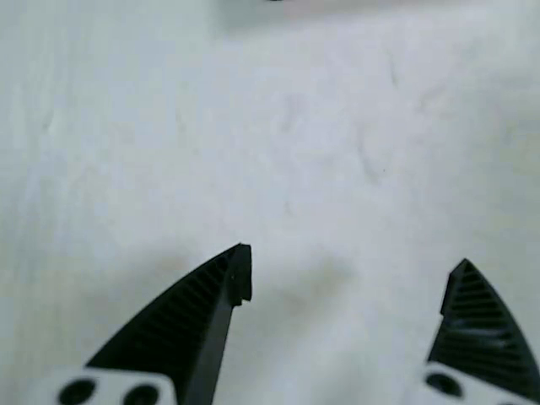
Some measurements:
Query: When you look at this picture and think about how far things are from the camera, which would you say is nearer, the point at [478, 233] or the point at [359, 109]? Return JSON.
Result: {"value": "point at [478, 233]"}
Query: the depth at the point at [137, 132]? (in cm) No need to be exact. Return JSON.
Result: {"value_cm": 20}
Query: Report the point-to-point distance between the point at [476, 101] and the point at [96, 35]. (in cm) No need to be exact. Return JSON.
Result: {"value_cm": 22}
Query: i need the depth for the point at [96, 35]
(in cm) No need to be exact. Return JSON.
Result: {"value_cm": 23}
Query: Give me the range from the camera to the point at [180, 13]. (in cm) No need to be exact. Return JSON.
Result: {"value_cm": 23}
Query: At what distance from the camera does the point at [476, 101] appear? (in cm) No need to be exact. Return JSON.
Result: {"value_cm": 19}
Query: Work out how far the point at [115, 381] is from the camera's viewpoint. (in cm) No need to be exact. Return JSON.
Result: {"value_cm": 7}
